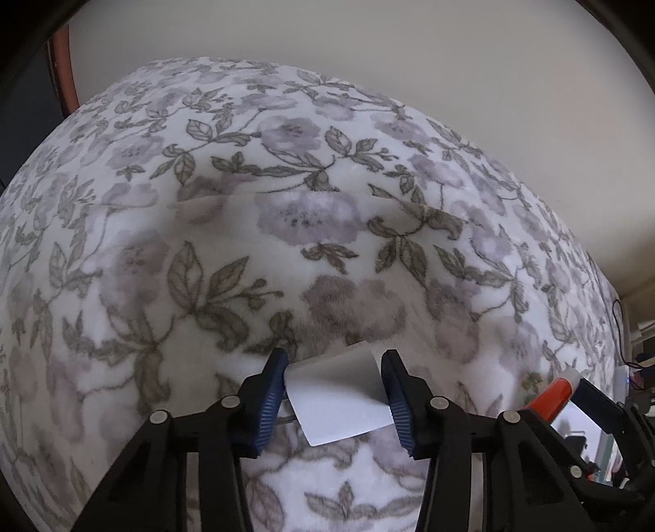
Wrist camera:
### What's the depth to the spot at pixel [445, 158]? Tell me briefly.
244 millimetres, roughly.

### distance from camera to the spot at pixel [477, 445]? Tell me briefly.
Roughly 61 millimetres.

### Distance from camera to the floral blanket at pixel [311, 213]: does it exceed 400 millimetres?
no

